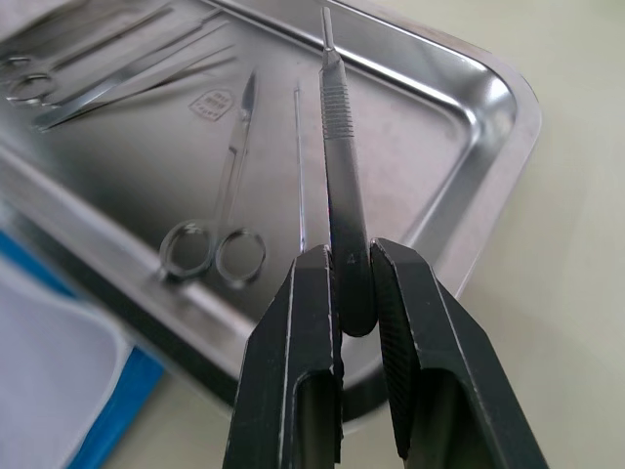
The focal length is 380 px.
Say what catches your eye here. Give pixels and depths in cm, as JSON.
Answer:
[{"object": "metal tray", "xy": [493, 94], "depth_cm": 20.5}, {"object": "slim instrument", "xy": [339, 148], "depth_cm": 11.8}]

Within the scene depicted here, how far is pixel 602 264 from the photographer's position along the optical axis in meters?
0.18

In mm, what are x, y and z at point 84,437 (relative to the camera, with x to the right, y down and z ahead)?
(-75, 69, 126)

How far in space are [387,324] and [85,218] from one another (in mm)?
151

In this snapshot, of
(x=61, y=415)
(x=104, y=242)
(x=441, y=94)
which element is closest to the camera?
(x=61, y=415)

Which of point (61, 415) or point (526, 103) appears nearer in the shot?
point (61, 415)

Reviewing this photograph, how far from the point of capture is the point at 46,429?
0.417 feet

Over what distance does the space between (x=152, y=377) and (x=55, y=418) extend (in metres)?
0.03

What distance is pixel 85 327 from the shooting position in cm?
14.3

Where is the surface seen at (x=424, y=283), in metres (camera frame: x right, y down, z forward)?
(0.021, 0.010, 0.071)

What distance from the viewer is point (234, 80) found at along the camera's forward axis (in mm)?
232

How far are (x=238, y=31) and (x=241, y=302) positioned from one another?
0.642ft

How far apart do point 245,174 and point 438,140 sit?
10.8 cm

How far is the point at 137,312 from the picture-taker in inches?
4.86

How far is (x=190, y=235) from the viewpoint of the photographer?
0.17 metres

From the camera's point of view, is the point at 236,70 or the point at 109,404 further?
the point at 236,70

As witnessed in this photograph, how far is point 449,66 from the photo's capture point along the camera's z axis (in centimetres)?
21.5

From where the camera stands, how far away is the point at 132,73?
23.0 centimetres
